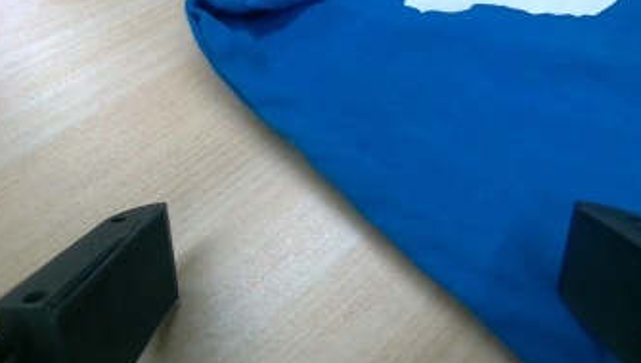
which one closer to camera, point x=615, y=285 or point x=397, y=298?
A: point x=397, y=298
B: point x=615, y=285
B
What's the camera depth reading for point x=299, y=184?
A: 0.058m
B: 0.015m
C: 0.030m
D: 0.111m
D
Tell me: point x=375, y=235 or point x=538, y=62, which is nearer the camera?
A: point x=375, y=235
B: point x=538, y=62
A
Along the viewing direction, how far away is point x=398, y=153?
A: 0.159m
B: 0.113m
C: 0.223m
B
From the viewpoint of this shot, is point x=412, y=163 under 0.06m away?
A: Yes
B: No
B
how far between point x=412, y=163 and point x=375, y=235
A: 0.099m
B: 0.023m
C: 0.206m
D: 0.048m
B
